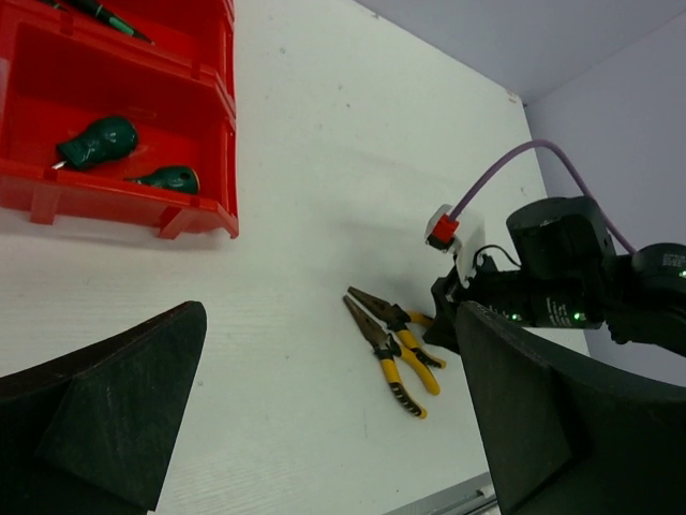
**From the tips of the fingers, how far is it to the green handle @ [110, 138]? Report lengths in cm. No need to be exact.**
27 centimetres

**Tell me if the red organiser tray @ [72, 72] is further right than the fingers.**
no

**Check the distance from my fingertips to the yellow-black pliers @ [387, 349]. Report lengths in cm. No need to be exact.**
33 centimetres

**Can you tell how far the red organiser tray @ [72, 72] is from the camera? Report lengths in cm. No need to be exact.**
30 centimetres

